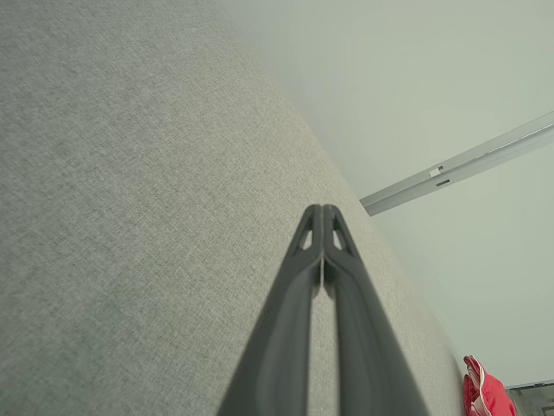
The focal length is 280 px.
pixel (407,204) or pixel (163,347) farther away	pixel (407,204)
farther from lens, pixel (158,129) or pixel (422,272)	pixel (422,272)
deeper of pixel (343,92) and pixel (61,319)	pixel (343,92)
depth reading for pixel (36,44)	16.2cm
